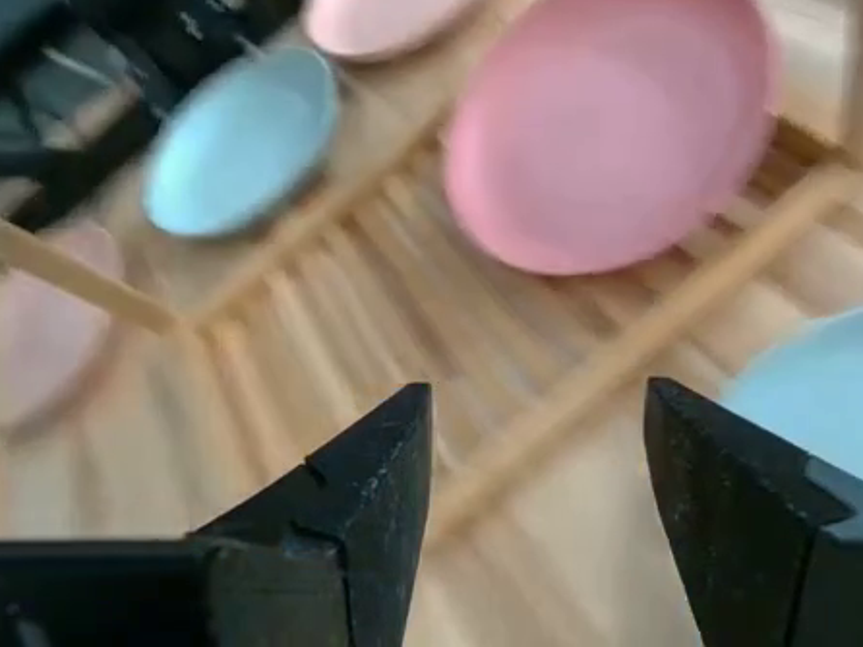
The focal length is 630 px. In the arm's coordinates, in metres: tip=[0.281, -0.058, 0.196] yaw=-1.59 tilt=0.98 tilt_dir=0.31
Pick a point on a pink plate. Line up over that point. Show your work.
Pink plate: at (608, 136)
Spot straight below the gripper: (707, 569)
Offset right in the picture ≈ -0.010 m
Offset up in the picture ≈ 0.226 m
Picture right, in the arm's axes = (cos(yaw), sin(yaw)) = (cos(-1.59), sin(-1.59)) = (-0.019, -1.000)
Picture up, in the arm's axes = (-sin(yaw), cos(yaw)) = (1.000, -0.019)
Move = offset right · picture right + offset up · picture up = -0.010 · (-0.019, -1.000) + 0.226 · (1.000, -0.019) = (0.226, 0.006) m
Target = tip + move = (0.281, -0.058) + (0.226, 0.006) = (0.507, -0.052) m
Length of the move = √(0.226² + 0.006²) = 0.226 m
Lined up before moving (within 0.02 m)? 0.226 ≥ 0.02, so no
